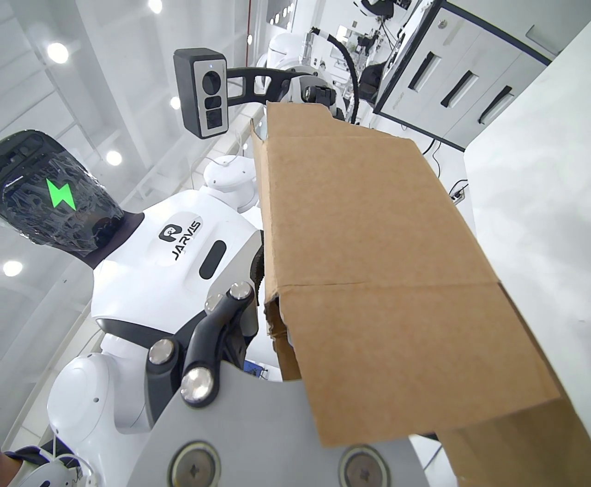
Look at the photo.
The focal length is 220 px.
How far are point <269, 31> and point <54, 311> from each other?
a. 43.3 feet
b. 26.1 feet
b
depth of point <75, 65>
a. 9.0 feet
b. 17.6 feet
a
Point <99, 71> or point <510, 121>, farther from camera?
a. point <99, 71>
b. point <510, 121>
a
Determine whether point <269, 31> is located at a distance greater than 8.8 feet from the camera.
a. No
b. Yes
b
